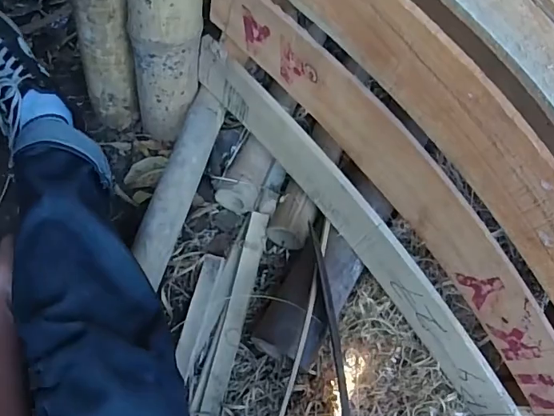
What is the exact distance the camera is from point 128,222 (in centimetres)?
66.1

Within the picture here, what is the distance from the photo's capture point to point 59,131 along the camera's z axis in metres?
0.566

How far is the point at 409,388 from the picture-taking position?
22.26 inches

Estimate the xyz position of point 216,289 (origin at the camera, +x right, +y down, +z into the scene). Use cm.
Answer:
(-7.7, 10.4, 61.8)

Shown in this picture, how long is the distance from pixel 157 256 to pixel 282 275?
179 mm

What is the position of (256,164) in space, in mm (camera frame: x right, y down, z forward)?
(-26, -57, 656)

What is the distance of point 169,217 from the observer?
0.561 metres

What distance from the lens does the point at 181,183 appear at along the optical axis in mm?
577

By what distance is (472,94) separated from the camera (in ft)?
1.044

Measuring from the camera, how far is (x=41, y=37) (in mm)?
791

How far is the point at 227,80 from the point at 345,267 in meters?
0.267

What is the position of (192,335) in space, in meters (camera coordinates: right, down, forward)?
(-0.103, 0.160, 0.595)

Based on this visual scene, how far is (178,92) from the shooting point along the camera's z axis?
613 millimetres

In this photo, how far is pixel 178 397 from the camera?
1.208 ft
